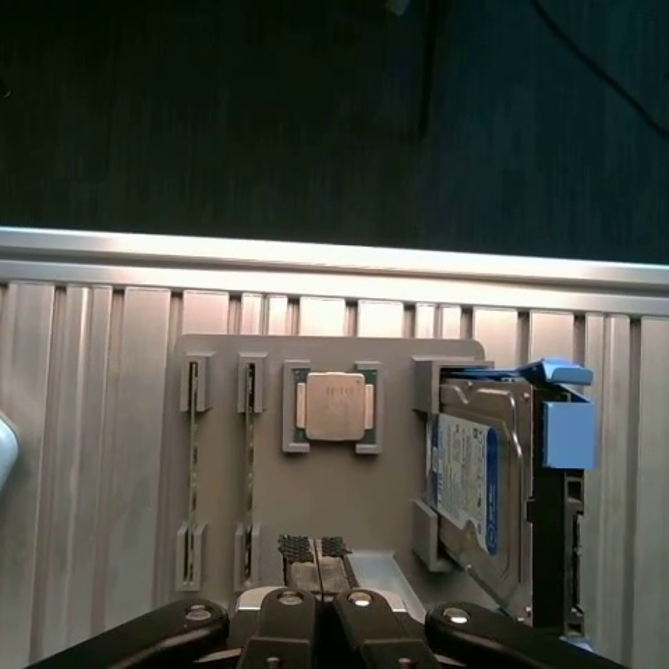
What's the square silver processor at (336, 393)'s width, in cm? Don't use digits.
Four centimetres.
